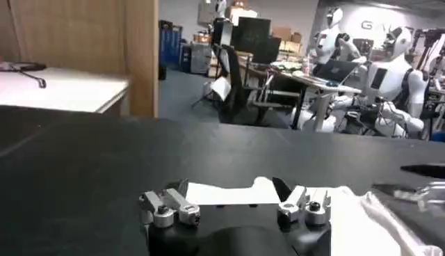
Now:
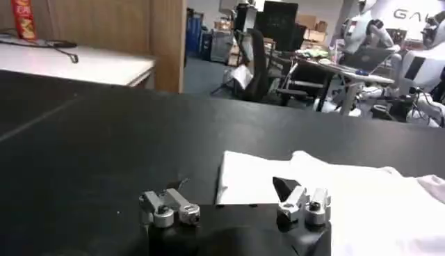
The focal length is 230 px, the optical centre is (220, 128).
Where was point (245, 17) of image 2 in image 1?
[221, 31]
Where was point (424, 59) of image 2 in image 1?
[386, 70]
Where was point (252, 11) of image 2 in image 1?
[228, 25]
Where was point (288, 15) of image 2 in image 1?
[262, 30]
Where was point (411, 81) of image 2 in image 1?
[376, 90]
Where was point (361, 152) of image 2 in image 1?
[323, 171]
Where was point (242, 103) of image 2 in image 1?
[212, 125]
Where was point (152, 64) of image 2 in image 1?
[126, 84]
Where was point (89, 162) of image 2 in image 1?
[47, 204]
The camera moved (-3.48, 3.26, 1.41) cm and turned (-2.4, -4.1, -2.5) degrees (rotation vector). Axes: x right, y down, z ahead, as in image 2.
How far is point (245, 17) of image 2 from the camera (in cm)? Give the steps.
Same point in image 1: (221, 31)
Lens distortion: small
With the camera's turn undone = (221, 31) rotated by (2.4, 4.1, 2.5) degrees = (242, 20)
Disparity in x = 242 − 245 = -3 px, too small to triangulate
Depth ≈ 313.8 cm
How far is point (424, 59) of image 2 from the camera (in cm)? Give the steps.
Same point in image 1: (386, 70)
Lens distortion: small
With the camera's turn undone = (386, 70) rotated by (2.4, 4.1, 2.5) degrees = (417, 64)
Disparity in x = 417 − 424 = -7 px, too small to triangulate
Depth ≈ 169.4 cm
